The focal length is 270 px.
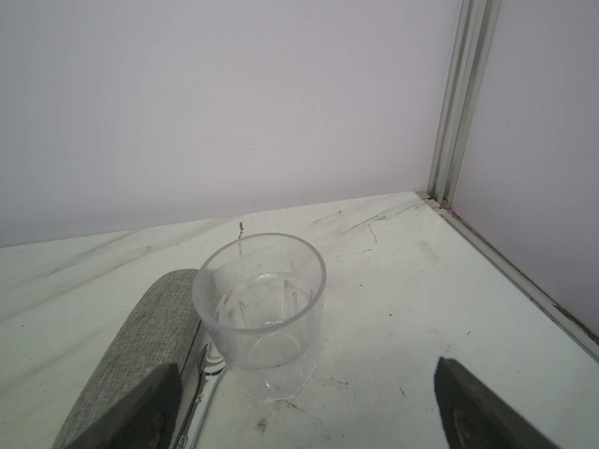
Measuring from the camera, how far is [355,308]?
0.258 m

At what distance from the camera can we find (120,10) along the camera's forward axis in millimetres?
292

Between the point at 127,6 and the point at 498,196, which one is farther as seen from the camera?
the point at 498,196

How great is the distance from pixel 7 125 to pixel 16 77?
0.191ft

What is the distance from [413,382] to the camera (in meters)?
0.202

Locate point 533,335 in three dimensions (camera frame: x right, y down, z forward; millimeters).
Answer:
(199, 88, 226)

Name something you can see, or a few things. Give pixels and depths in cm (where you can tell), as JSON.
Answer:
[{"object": "grey fabric case", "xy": [140, 353], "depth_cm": 19.5}, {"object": "clear cup", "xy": [259, 312]}, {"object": "wrench", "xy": [198, 413], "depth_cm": 19.1}]

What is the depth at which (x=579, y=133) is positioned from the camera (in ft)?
0.811

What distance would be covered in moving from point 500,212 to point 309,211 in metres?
0.253

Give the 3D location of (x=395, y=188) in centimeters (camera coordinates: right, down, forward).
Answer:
(16.1, -5.7, 45.0)

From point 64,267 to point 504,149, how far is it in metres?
0.555

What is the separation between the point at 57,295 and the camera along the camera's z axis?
0.298 metres

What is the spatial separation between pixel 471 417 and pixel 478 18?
0.414m

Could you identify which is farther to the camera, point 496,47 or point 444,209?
point 444,209

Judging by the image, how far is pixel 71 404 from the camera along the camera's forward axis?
20.6 cm

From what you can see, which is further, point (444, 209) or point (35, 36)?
point (444, 209)

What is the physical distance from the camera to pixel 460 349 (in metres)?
0.220

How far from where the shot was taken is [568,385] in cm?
19.4
